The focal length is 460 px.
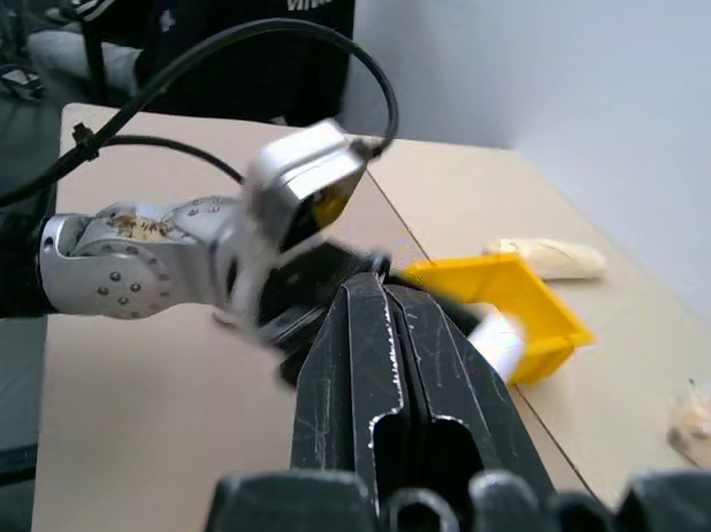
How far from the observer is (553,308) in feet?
1.43

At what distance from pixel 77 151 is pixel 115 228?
0.04m

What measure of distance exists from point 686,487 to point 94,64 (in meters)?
1.17

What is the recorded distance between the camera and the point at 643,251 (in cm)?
67.5

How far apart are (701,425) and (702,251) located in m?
0.30

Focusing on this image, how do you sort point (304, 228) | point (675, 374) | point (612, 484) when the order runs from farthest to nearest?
point (675, 374)
point (612, 484)
point (304, 228)

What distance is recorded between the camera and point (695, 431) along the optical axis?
0.41 m

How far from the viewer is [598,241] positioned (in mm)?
700

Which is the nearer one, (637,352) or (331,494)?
(331,494)

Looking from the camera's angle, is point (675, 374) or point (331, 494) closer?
point (331, 494)

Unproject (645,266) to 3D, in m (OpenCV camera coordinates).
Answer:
(0.428, 0.000, 0.673)

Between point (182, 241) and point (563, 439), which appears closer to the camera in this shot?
point (182, 241)

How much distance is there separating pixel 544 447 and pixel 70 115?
0.60 metres

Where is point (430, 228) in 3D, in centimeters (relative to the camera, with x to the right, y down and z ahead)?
(9.7, -4.9, 59.1)

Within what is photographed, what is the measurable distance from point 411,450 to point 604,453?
42.1 cm

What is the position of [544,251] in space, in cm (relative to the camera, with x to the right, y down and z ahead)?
(23.4, -1.9, 56.6)

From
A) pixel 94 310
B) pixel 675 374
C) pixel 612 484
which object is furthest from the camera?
pixel 675 374

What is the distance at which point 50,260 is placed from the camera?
0.25 m

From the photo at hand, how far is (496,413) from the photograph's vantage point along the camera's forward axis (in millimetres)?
61

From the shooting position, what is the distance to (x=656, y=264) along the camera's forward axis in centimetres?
66.0

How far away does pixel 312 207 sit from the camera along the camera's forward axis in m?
0.19

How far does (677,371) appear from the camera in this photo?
51.3 centimetres

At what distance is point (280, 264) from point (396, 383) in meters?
0.17
